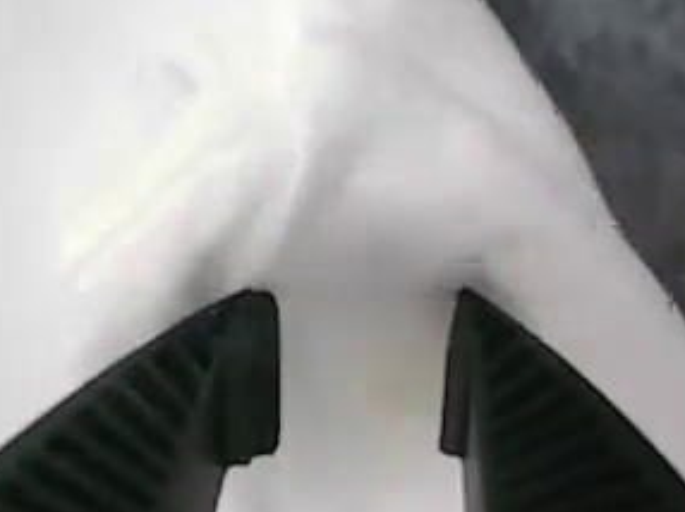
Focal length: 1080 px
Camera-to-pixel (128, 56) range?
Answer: 12.4 cm
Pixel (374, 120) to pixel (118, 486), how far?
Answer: 4.6 cm
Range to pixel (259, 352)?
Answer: 12.1 cm
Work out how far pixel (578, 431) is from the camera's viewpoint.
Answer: 10.6 cm
